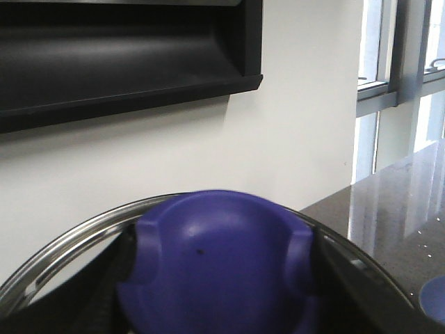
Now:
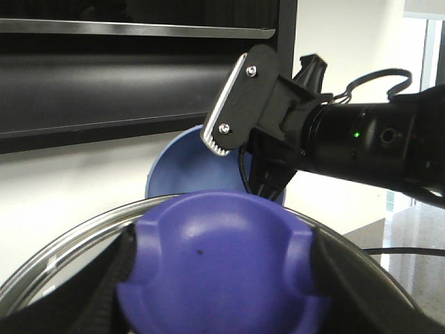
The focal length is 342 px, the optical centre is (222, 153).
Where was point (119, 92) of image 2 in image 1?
[76, 68]
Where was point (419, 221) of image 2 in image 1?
[382, 186]
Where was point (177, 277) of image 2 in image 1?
moved
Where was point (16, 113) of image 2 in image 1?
out of view
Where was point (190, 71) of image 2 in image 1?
[154, 42]
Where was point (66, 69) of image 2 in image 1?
[11, 43]
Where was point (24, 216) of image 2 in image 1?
out of view
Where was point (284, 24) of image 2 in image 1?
out of view
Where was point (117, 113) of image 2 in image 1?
[74, 91]
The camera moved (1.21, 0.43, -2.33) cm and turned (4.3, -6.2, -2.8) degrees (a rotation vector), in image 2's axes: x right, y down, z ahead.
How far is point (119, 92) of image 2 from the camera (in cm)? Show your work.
Match in image 1: (76, 68)
Lens distortion: small
Corrected for the turn = (76, 68) rotated by (-4.3, 6.2, 2.8) degrees = (123, 92)
Shift in x = 123 − 119 = 4 px, too small to triangulate
Depth ≈ 42.8 cm
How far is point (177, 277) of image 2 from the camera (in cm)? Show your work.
Match in image 1: it moved, so can't triangulate
Depth ≈ 9.6 cm
